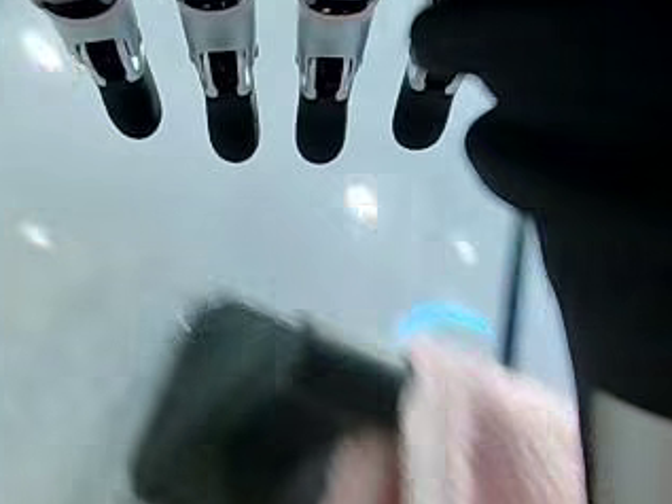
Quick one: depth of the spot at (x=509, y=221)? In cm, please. 28.0cm.
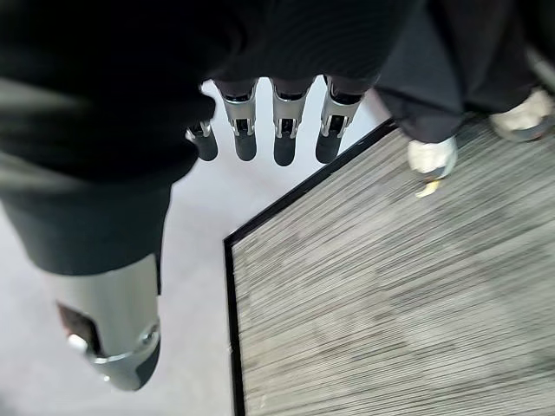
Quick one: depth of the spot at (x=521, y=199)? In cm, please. 55.2cm.
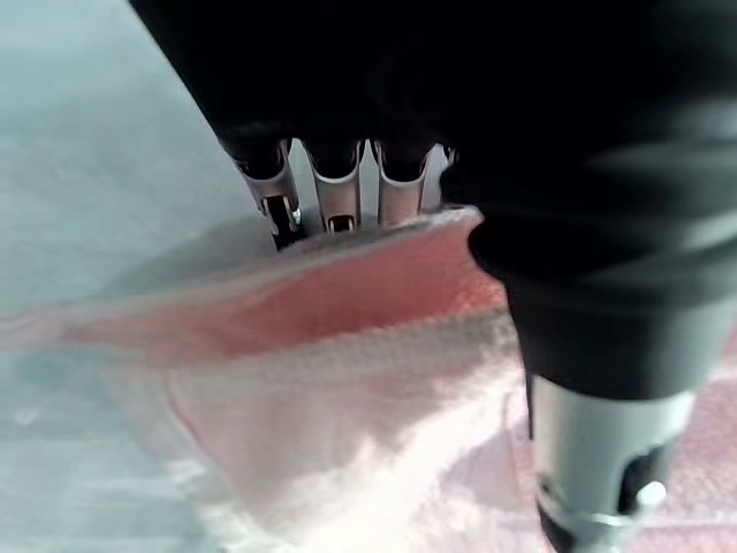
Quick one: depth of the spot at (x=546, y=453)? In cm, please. 9.3cm.
